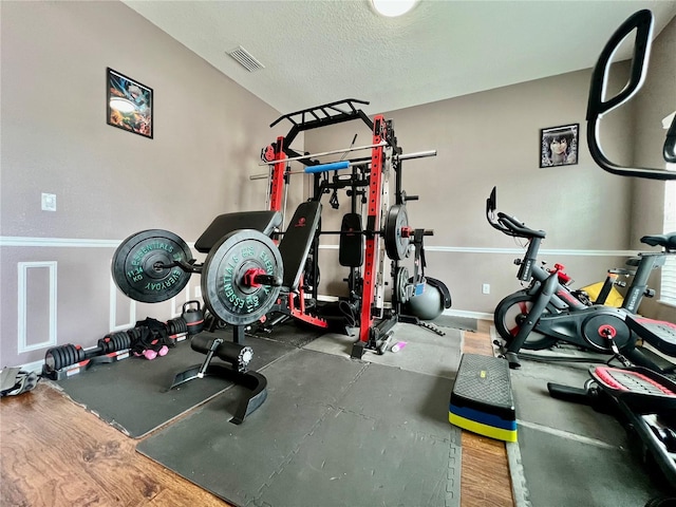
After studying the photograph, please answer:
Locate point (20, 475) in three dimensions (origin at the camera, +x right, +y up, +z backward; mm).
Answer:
(-1240, -869, -1043)

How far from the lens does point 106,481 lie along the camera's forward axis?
102cm

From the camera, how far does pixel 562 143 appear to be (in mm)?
3203

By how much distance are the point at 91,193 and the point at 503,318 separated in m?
3.76

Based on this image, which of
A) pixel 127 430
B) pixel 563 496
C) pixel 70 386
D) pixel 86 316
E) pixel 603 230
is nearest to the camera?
pixel 563 496

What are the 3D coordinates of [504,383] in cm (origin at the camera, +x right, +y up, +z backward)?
(94, -74, -151)

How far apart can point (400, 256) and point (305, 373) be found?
1.26 meters

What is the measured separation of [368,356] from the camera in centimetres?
224

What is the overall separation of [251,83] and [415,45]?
6.79 ft

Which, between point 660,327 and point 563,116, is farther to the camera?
point 563,116

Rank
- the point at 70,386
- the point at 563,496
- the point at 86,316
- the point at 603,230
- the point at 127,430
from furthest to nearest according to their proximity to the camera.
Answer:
1. the point at 603,230
2. the point at 86,316
3. the point at 70,386
4. the point at 127,430
5. the point at 563,496

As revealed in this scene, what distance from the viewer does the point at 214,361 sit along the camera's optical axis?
2004 millimetres

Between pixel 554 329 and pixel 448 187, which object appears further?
pixel 448 187

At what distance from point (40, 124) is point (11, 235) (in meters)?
0.83

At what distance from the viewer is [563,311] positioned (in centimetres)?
227

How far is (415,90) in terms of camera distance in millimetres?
3535

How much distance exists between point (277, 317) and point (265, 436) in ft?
5.01

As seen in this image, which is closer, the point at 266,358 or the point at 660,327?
the point at 660,327

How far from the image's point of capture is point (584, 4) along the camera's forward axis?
231cm

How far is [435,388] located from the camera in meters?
1.75

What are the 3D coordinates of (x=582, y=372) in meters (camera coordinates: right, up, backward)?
(1.86, -0.91, -2.03)

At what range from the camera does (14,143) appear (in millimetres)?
1832

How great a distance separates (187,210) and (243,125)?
4.81 feet
